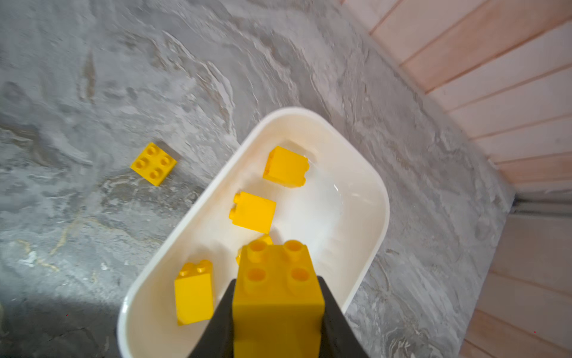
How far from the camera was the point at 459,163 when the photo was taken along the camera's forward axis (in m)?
0.327

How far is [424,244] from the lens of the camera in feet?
0.977

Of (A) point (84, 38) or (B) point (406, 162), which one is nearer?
(A) point (84, 38)

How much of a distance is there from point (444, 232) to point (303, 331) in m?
0.352

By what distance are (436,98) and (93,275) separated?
52.7cm

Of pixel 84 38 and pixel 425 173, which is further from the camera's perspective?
pixel 425 173

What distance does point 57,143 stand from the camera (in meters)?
0.196

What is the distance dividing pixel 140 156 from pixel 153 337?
153 mm

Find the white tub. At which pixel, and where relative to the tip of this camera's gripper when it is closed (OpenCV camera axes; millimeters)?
(384, 198), offset (118, -27, 114)

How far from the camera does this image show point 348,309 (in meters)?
0.260

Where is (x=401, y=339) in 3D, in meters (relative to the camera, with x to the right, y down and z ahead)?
(0.180, 0.213, 0.277)

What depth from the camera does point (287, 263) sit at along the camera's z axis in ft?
0.278

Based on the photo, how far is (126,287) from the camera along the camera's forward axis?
20.1 centimetres

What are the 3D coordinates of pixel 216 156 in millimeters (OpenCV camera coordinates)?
(-65, -20, 232)

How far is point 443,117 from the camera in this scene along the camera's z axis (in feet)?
1.065

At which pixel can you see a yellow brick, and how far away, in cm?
[277, 294], 7.2 cm

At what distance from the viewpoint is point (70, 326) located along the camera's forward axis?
0.188 meters

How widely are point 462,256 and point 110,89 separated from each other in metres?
0.523

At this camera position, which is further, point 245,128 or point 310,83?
point 310,83
